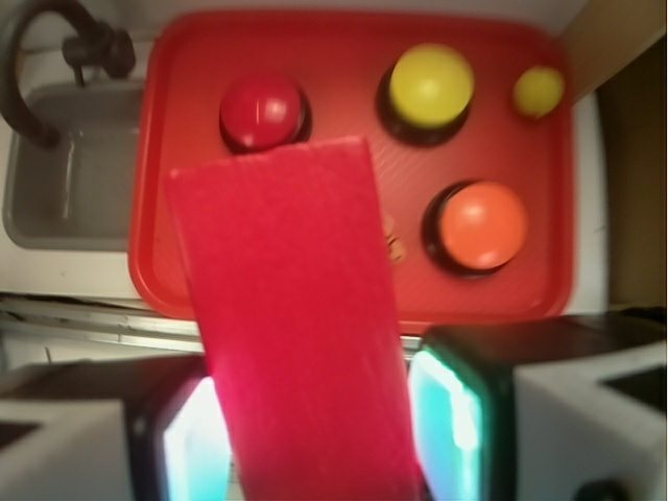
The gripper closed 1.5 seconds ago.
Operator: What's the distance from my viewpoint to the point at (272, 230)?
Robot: Estimated at 2.4 inches.
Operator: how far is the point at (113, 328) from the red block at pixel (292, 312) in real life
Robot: Around 12.4 inches.
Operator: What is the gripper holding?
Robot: A red block
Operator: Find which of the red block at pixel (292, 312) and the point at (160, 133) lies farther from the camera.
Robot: Farther: the point at (160, 133)
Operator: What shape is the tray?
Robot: Rectangle with rounded corners
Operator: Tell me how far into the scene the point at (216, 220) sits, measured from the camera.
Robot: 2.4 inches, roughly.
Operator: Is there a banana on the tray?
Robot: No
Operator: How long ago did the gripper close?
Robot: The gripper closed 1.5 seconds ago.
